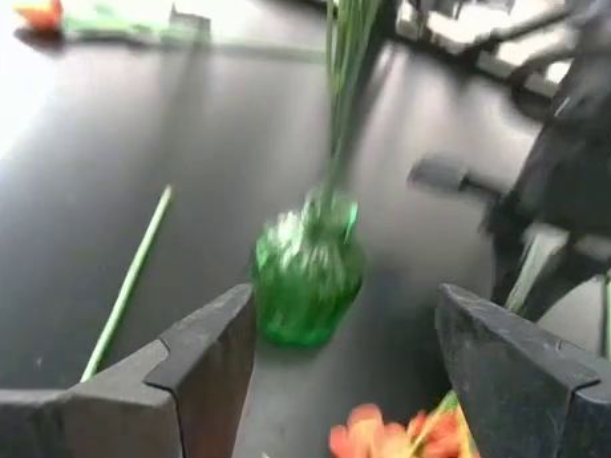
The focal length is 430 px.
- the vase at pixel [308, 276] depth from viewpoint: 21.8 centimeters
- proximity winner pixel [201, 202] vs pixel [435, 397]: pixel [435, 397]
- depth to pixel [182, 280]: 25.5 centimeters
- pixel [506, 194] observed depth: 27.0 centimeters
